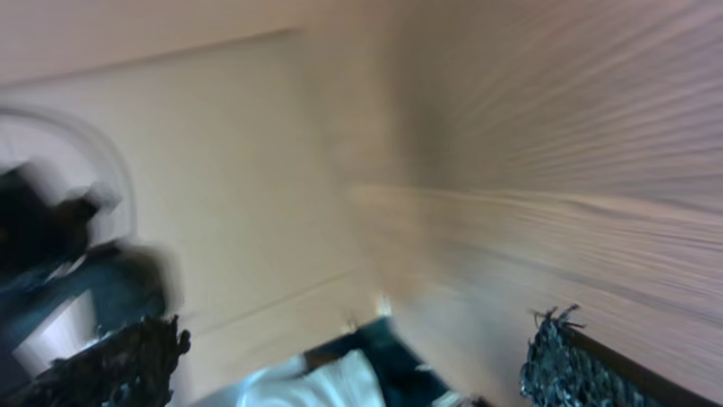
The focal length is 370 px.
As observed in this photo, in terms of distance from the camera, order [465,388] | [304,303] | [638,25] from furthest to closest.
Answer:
1. [304,303]
2. [465,388]
3. [638,25]

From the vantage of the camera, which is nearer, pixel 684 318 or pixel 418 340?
pixel 684 318

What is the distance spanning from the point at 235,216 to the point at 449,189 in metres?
0.56

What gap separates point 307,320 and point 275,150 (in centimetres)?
42.5

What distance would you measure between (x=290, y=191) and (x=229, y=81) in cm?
28.6

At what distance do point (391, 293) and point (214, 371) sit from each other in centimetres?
45.1

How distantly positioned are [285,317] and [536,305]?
65.8 centimetres

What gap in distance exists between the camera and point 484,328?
491 mm

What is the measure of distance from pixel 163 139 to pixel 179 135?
3.4 centimetres

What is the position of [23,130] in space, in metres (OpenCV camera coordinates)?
(-0.652, -0.139, 0.708)

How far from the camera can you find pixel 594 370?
7.2 centimetres

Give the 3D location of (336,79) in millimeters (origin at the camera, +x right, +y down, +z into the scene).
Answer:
(-43, -237, 711)

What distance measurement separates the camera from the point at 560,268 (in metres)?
0.32

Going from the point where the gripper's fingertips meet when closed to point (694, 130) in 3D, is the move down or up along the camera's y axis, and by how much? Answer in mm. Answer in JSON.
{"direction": "up", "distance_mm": 73}

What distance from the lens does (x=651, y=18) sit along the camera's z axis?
198 mm

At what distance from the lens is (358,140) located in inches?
27.91

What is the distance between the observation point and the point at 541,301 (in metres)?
0.36

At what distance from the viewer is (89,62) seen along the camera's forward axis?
70.2cm

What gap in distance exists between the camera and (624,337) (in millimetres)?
284

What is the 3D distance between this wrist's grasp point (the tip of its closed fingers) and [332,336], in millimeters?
899

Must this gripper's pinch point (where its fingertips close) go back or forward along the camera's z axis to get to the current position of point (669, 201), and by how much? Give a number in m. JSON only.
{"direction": "forward", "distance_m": 0.125}

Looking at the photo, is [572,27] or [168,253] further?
[168,253]

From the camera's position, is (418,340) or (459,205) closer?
(459,205)

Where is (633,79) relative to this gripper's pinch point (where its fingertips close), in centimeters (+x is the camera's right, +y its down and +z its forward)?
(16.4, -10.8, 12.1)

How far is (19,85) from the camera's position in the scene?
704mm

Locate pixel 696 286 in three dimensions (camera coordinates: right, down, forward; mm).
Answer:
(207, 52, 222)

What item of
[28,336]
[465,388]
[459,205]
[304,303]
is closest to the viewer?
[28,336]
